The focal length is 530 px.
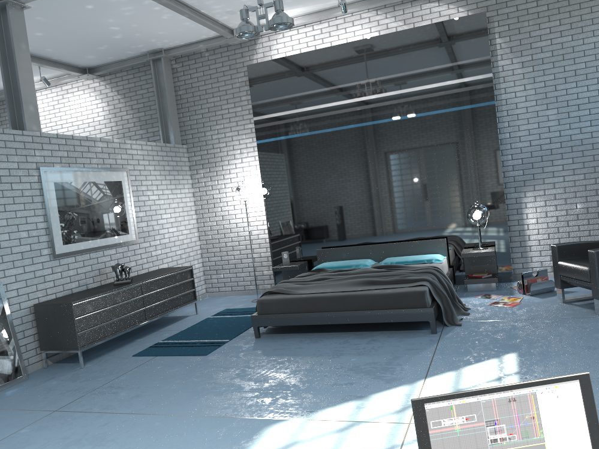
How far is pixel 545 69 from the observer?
671 centimetres

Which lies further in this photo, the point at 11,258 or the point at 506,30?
the point at 506,30

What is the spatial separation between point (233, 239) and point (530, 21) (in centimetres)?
517

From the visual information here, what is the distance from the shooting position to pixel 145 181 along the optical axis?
24.7 ft

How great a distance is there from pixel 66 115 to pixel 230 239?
12.5 ft

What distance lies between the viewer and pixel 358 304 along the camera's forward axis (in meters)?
5.28

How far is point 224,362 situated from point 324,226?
327cm

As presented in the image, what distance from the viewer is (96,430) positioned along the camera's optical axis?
3721 mm

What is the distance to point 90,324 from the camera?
5550 mm

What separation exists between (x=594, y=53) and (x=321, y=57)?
3.48 m

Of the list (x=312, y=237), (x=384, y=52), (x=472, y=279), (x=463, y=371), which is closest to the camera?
(x=463, y=371)

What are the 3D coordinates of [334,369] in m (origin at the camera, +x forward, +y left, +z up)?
(4.37, -0.29, -1.20)

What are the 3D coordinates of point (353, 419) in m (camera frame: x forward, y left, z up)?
(3.37, -0.34, -1.24)

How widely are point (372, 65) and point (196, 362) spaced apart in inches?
182

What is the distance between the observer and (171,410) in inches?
154

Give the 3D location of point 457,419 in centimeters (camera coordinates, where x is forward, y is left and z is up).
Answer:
(108, -32, -40)

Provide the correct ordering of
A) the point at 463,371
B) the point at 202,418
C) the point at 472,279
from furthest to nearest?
the point at 472,279 > the point at 463,371 > the point at 202,418

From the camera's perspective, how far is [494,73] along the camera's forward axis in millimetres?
6925

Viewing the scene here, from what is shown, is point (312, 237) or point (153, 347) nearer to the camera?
point (153, 347)

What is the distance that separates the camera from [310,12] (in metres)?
7.45

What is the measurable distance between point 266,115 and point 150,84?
222 centimetres

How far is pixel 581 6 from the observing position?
651 centimetres

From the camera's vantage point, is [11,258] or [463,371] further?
[11,258]
